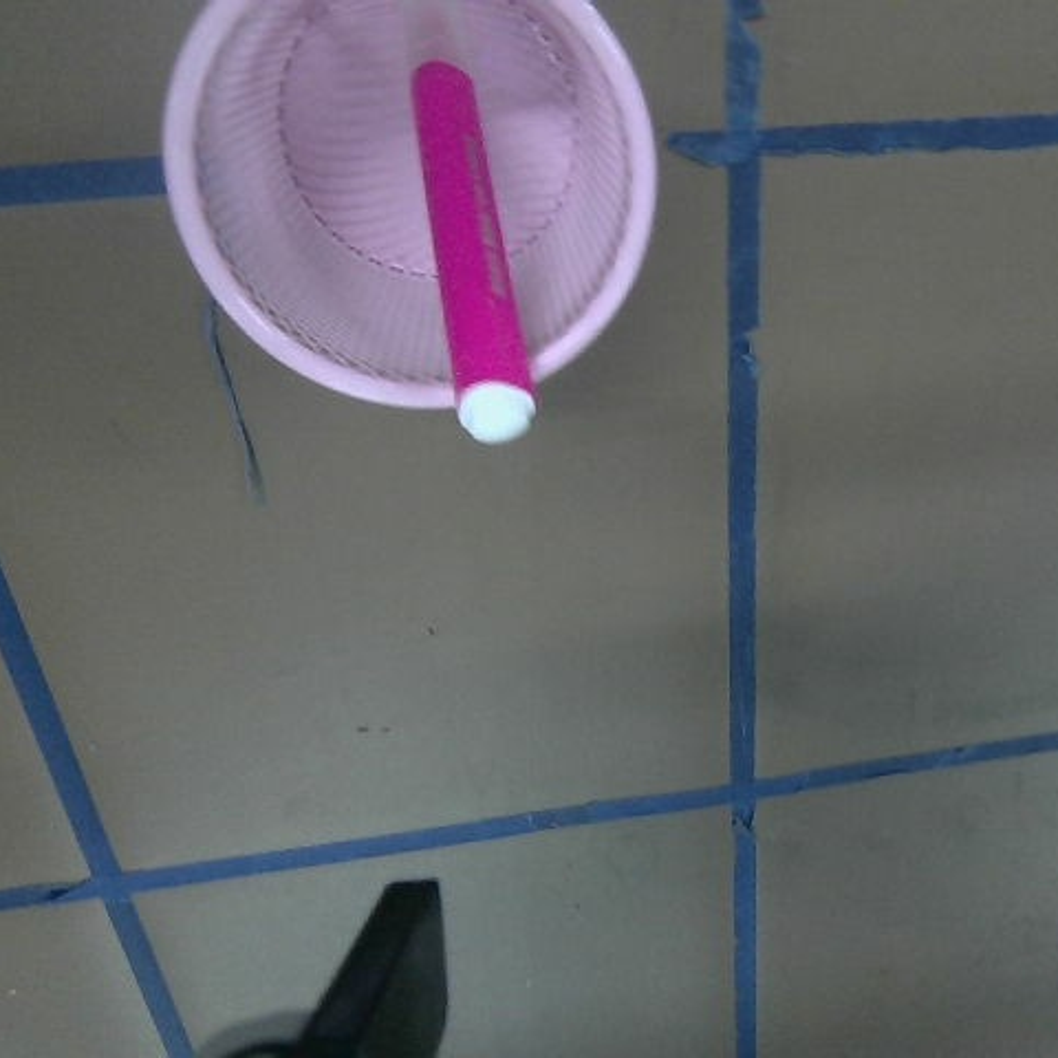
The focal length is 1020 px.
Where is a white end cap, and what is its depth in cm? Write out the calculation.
Location: (494, 408)
Opposite edges: (458, 404), (531, 422)
Size in pixels = sqrt((531 - 458)^2 + (422 - 404)^2) = 75 px
True size ≈ 1.4 cm
Depth = focal length * true size / size in pixels = 1020 * 1.4 / 75 = 19.0 cm
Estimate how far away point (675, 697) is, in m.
0.380
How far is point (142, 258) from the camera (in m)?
0.278
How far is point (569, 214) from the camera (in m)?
0.263
